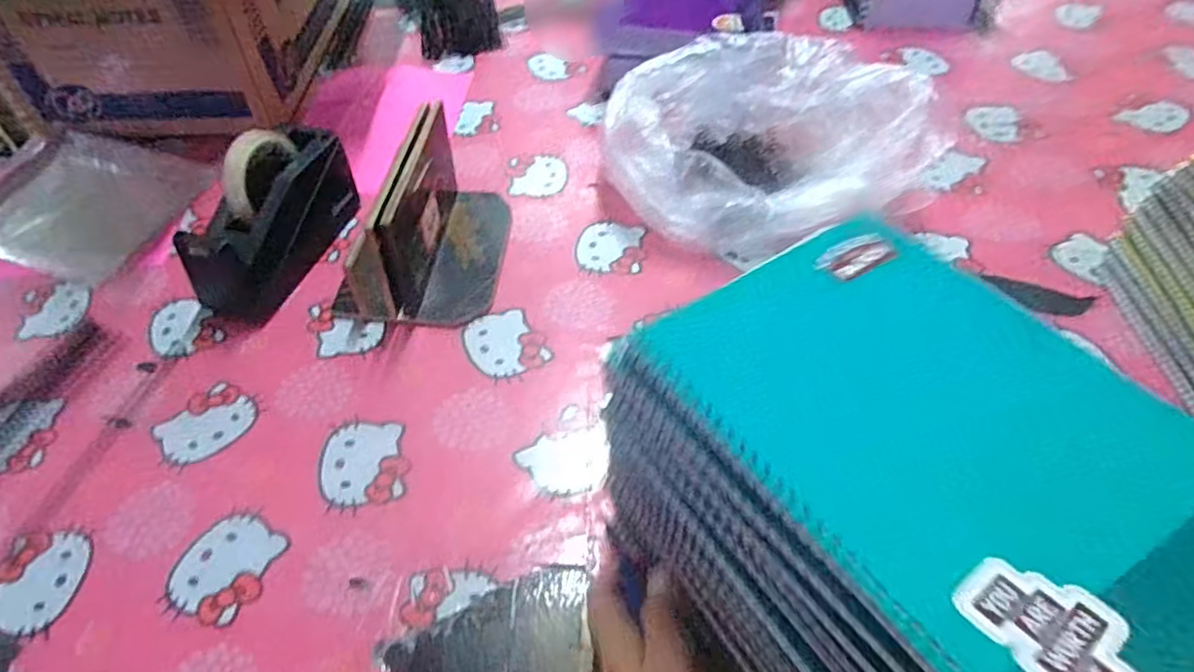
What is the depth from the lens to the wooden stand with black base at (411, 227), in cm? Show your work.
Edge pixels: (439, 101), (375, 321)
Physical span parallel to the image plane ~ 22.5 cm
Apparent span = sqrt((439 - 375)**2 + (321 - 101)**2) = 229 px
Focal length ~ 630 px
Distance = focal length * physical span / apparent span = 630 * 22.5 / 229 = 61.9 cm
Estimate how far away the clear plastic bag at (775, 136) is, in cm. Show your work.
Edge pixels: (602, 140), (950, 140)
Physical span parallel to the image plane ~ 36.1 cm
Apparent span = 950 - 602 = 348 px
Distance = focal length * physical span / apparent span = 630 * 36.1 / 348 = 65.4 cm
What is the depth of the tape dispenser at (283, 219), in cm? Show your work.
Edge pixels: (197, 299), (347, 157)
Physical span parallel to the image plane ~ 20.9 cm
Apparent span = sqrt((347 - 197)**2 + (299 - 157)**2) = 207 px
Distance = focal length * physical span / apparent span = 630 * 20.9 / 207 = 63.6 cm
